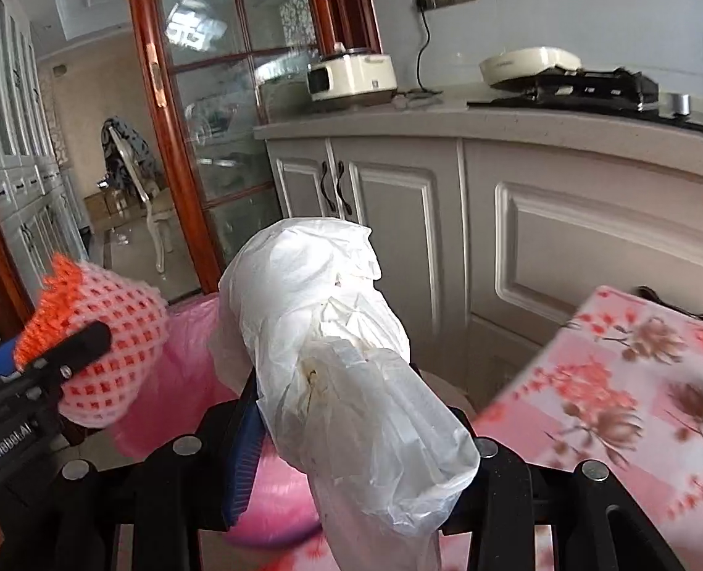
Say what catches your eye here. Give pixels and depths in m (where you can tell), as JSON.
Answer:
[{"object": "crumpled white plastic bag", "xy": [350, 368], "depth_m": 0.089}, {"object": "floral-clothed table", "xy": [609, 368], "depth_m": 0.292}, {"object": "bin", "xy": [183, 375]}]

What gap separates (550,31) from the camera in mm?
751

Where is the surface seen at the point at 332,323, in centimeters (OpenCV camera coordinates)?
(-0.5, 1.1, 10.8)

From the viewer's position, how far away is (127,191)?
2248 millimetres

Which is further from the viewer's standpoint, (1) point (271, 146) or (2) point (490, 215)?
(1) point (271, 146)

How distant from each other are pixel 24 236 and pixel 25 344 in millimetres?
1678

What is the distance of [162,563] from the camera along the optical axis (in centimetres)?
4.3

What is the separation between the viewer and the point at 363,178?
80.0 cm

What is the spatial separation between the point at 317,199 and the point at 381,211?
0.260 m

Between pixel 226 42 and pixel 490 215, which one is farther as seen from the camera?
pixel 226 42

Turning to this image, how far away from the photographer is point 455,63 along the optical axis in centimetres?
106.1

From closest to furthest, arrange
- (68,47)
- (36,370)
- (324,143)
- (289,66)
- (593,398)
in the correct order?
(36,370) < (593,398) < (324,143) < (289,66) < (68,47)

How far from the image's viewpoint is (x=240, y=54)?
113.6 cm

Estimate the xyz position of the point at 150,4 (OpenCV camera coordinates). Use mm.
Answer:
(-625, -896, 838)

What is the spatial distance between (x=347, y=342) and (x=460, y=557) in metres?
0.190

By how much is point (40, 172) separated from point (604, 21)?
114.32 inches

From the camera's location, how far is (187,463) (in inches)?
2.77

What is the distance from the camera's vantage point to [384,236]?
0.829m
